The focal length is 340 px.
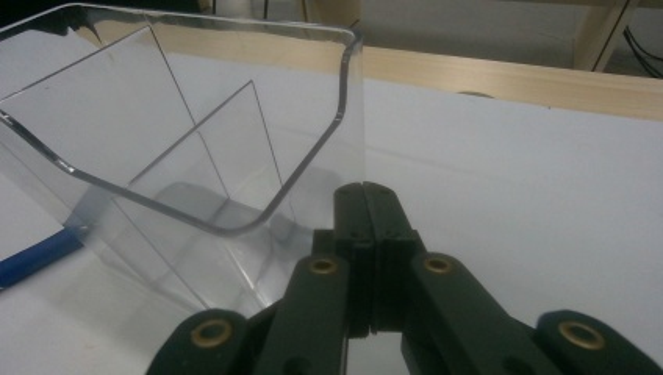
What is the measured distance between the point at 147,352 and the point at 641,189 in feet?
0.806

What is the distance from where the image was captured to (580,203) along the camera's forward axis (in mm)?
170

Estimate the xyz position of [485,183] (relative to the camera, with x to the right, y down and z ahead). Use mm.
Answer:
(84, -2, 185)

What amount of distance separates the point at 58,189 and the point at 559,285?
0.185m

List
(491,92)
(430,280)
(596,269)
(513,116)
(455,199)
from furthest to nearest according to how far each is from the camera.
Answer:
1. (491,92)
2. (513,116)
3. (455,199)
4. (596,269)
5. (430,280)

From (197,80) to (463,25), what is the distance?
2111 mm

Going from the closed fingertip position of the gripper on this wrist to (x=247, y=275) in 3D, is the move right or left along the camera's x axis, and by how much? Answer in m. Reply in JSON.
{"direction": "left", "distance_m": 0.027}

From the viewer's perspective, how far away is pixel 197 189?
0.183m

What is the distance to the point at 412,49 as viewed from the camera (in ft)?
5.792

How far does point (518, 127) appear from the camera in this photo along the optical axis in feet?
0.706

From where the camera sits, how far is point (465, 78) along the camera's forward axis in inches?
11.74

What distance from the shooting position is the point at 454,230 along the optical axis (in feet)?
0.544

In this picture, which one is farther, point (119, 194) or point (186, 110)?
point (186, 110)

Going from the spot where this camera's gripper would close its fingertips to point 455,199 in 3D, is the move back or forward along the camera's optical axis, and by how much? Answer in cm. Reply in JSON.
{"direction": "forward", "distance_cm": 6.7}

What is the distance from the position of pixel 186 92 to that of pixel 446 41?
1.918 m

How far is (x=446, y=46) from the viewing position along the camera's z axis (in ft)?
5.788

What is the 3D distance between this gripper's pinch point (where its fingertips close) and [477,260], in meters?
0.076

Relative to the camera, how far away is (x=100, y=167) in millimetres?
161

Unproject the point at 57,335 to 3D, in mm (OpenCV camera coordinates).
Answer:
(-120, 65, 147)

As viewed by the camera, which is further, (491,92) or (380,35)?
(380,35)

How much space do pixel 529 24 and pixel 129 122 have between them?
224.3 centimetres

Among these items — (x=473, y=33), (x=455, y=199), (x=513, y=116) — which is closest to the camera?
(x=455, y=199)

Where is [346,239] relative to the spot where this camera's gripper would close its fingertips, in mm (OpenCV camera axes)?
(-6, 5, -40)

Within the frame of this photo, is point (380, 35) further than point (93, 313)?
Yes

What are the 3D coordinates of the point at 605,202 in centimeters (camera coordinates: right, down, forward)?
(13.8, 0.8, 17.0)

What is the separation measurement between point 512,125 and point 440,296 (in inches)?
7.75

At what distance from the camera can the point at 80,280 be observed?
0.166 m
